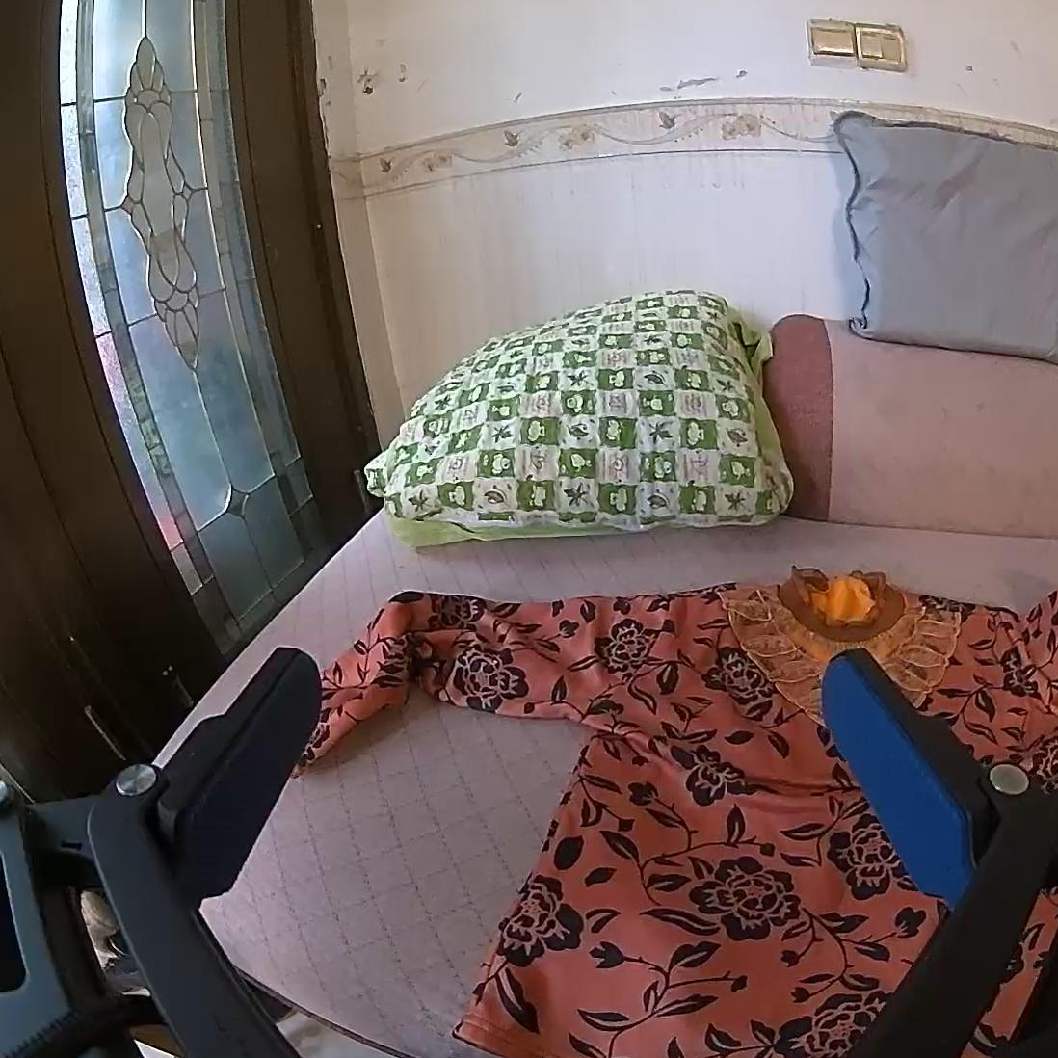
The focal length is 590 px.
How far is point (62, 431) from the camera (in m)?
0.54
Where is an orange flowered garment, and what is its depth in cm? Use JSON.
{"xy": [717, 909], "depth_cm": 31.2}
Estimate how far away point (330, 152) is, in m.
0.99
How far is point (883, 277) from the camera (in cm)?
83.1
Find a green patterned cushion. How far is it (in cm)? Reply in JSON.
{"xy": [621, 413], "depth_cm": 71.3}
